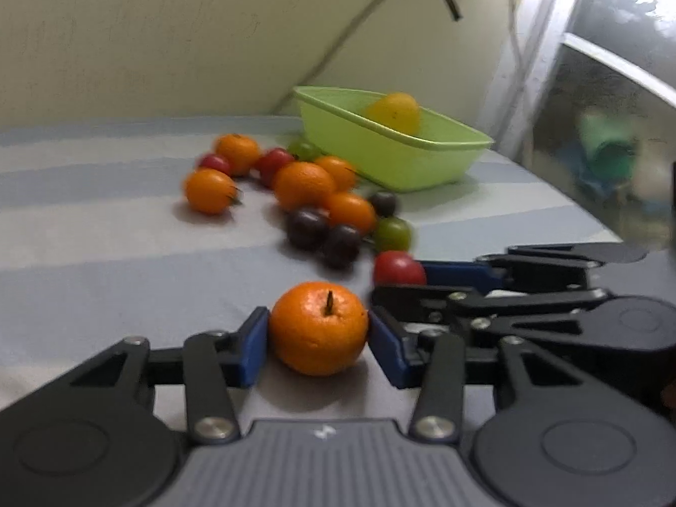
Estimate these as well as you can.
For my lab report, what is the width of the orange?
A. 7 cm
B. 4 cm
B. 4 cm
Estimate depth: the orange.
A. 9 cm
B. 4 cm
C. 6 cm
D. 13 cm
D. 13 cm
